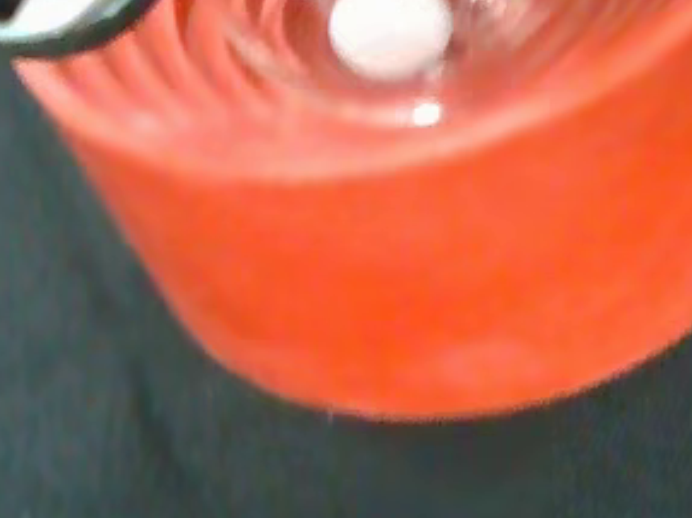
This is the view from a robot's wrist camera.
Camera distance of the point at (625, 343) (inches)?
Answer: The camera is 6.9in from the point at (625, 343).
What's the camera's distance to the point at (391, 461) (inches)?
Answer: 7.2in, roughly.
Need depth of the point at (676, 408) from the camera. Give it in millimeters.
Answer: Estimated at 179mm.
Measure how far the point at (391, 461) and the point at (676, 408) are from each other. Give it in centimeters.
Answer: Looks like 3.5cm.
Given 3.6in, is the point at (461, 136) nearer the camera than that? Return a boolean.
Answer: False
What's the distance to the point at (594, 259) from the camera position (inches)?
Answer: It's 6.4in away.
